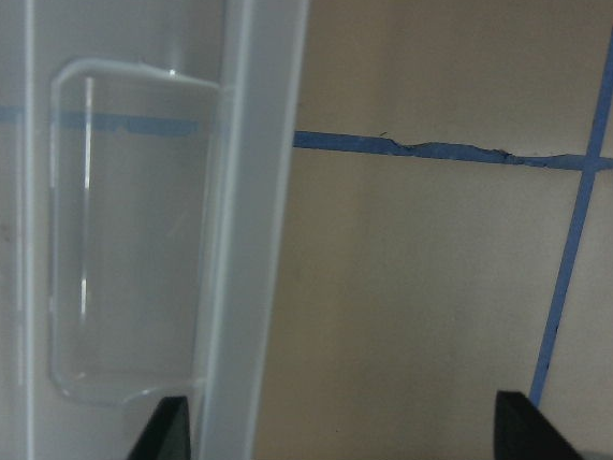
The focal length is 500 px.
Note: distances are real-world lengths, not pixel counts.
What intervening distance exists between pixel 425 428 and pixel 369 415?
46 millimetres

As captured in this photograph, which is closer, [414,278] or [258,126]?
[258,126]

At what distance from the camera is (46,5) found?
26.7cm

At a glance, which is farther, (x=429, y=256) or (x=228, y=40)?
(x=429, y=256)

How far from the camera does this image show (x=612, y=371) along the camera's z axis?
0.377 metres

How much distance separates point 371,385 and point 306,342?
60 millimetres

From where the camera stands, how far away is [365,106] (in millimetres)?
302

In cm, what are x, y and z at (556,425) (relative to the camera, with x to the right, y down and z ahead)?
(19.4, 15.1, 38.5)

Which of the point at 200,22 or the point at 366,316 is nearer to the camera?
the point at 200,22

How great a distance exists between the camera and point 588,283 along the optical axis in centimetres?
35.4

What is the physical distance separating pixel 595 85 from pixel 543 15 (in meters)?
0.058

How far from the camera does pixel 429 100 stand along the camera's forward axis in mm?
305

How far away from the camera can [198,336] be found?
1.086ft

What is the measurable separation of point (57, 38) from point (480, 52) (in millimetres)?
245

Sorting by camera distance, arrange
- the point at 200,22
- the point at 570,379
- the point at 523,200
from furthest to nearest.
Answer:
the point at 570,379
the point at 523,200
the point at 200,22

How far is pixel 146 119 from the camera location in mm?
289

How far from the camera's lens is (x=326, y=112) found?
11.81 inches

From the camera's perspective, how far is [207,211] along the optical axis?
0.308 meters

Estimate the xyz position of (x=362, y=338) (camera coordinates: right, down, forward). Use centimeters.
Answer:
(3.9, 7.5, 34.5)

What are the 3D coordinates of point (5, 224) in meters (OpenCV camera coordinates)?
(-0.180, -0.004, 0.297)

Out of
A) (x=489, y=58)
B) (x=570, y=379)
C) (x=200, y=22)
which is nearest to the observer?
(x=200, y=22)

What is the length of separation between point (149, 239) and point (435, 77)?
20.2cm

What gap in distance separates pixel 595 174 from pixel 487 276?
98mm
